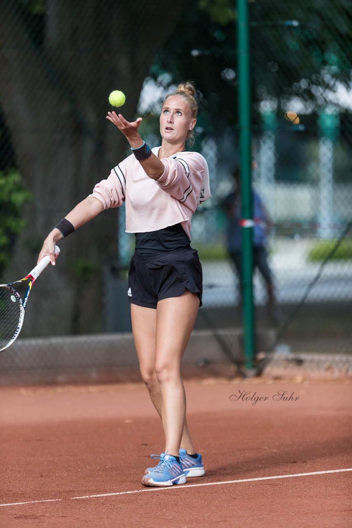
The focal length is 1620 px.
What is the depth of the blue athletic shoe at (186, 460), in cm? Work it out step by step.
Edges: (147, 468), (204, 474)
Actual size across the line of sight: about 31.3 cm
Size in pixels = sqrt((204 - 147)^2 + (474 - 468)^2) = 57 px
Depth = focal length * actual size / size in pixels = 1620 * 31.3 / 57 = 889.6 cm
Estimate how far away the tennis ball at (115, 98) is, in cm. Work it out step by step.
Edges: (117, 90), (117, 107)
Actual size across the line of sight: about 8.6 cm
Size in pixels = 107 - 90 = 17 px
Depth = focal length * actual size / size in pixels = 1620 * 8.6 / 17 = 819.5 cm
